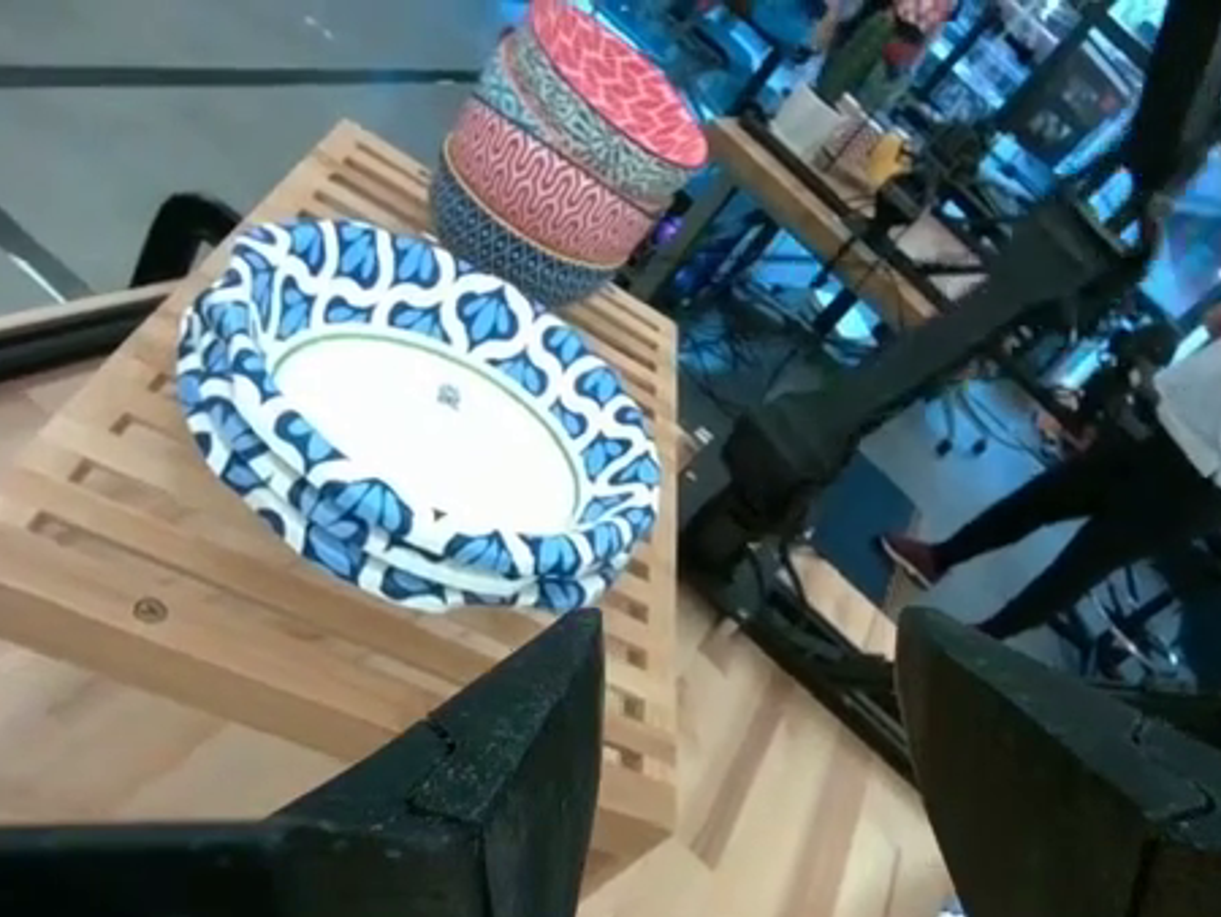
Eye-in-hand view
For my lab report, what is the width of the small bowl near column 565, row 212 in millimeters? Looks like 44 mm.
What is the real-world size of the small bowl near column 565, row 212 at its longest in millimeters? Best guess, 111 mm.
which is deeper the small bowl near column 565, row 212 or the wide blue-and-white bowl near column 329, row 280 The farther one is the small bowl.
